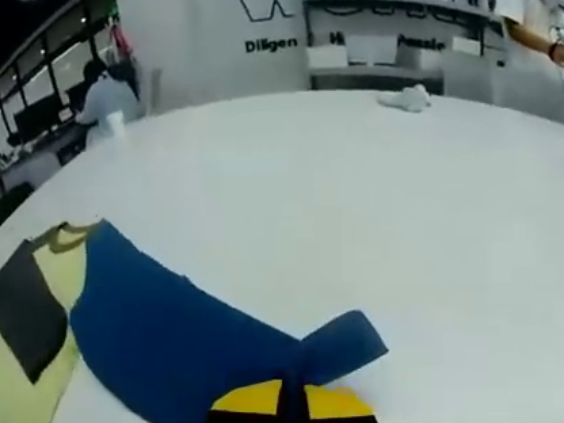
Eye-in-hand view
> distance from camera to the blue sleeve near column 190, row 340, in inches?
Approximately 8.0 inches.
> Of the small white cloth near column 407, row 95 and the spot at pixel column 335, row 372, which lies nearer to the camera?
the spot at pixel column 335, row 372
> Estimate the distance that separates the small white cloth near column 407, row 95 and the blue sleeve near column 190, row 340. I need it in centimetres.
The distance is about 72.1 centimetres.
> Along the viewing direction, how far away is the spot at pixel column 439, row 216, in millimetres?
The spot at pixel column 439, row 216 sits about 292 millimetres away.
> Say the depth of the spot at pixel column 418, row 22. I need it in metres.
That's 1.857 metres.
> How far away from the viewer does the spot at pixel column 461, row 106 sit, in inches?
It's roughly 27.8 inches from the lens.
